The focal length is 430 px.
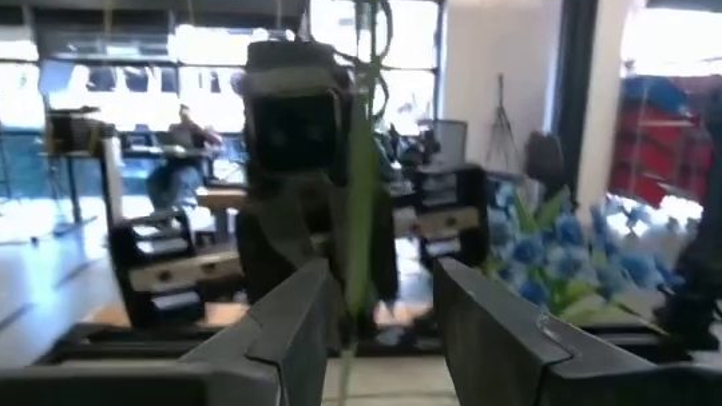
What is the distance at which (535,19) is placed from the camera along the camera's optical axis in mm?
4306

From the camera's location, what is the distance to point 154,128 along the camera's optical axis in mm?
3597

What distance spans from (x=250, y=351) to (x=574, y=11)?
63.5cm

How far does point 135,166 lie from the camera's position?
3590 mm

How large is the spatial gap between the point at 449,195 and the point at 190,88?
400.1 centimetres

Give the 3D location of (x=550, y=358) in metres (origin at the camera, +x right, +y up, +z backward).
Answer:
(0.026, -0.022, -0.061)

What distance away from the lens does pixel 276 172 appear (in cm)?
20.2

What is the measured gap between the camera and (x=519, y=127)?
4.504 metres

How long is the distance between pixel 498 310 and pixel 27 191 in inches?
181.34

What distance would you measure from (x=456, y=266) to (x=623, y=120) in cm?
462.1

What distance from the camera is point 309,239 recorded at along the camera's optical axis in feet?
0.635

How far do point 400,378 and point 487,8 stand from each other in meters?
4.481

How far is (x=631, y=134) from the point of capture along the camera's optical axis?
155.55 inches

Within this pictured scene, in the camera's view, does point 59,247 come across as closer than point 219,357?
No

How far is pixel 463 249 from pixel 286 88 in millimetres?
124

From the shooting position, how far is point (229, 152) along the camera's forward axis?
3662 mm

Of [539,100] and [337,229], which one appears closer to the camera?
[337,229]

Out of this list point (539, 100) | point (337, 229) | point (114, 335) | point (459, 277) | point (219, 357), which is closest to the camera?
point (219, 357)

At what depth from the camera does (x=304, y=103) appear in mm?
199

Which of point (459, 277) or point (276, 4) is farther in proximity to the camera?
point (276, 4)

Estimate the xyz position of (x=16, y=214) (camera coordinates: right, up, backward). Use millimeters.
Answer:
(-2984, -99, -3582)

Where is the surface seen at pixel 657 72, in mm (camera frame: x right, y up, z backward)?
(2581, 1138, -3873)

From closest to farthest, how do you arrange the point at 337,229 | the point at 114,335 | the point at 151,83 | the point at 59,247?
the point at 337,229
the point at 114,335
the point at 59,247
the point at 151,83
